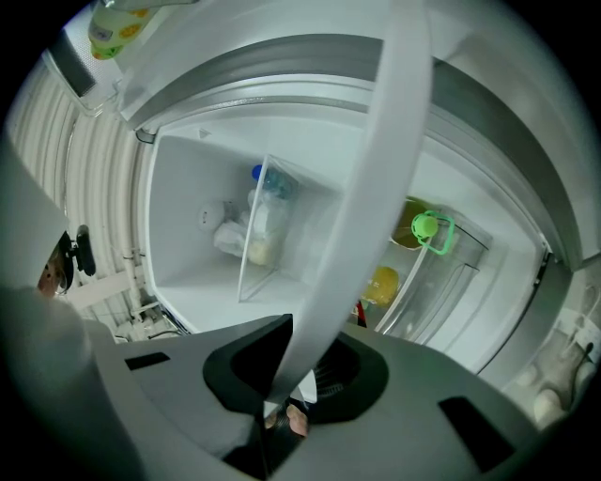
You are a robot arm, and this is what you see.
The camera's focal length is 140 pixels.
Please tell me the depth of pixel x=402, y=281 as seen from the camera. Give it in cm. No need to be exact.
29 centimeters.

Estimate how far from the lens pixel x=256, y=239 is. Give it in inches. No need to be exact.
18 inches.

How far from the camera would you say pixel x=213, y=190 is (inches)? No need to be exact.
15 inches.

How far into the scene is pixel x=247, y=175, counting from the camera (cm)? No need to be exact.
50 centimeters.

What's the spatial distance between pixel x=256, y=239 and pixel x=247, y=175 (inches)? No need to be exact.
10 inches.

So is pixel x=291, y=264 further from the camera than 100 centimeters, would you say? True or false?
False.

